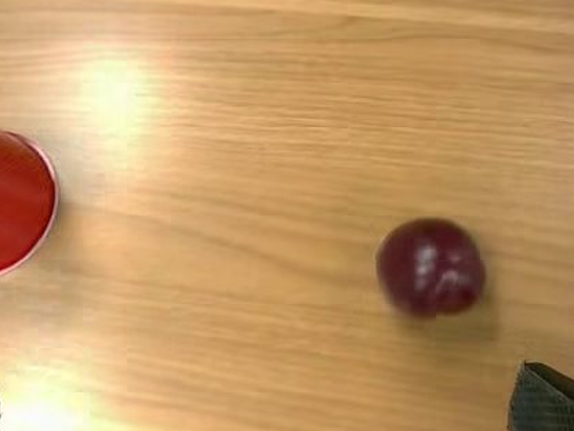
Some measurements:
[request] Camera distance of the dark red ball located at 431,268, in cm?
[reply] approx. 26.5 centimetres
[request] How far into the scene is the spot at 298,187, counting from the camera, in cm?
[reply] approx. 32.0 centimetres
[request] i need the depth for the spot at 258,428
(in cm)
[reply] approx. 28.6 centimetres
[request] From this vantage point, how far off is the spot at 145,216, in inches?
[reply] approx. 12.4 inches
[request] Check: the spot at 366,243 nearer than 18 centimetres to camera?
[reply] no
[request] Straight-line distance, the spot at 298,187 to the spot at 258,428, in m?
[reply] approx. 0.136 metres
